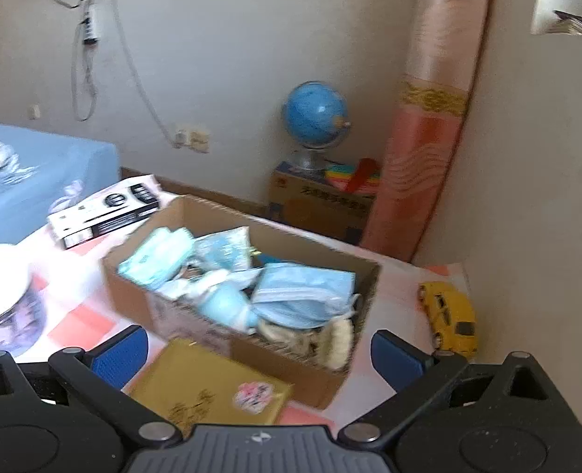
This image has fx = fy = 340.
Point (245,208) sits 1438 mm from the camera.
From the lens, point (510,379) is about 73 mm away.
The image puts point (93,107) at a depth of 1412 mm.
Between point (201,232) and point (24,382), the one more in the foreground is point (24,382).
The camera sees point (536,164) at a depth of 319 mm.
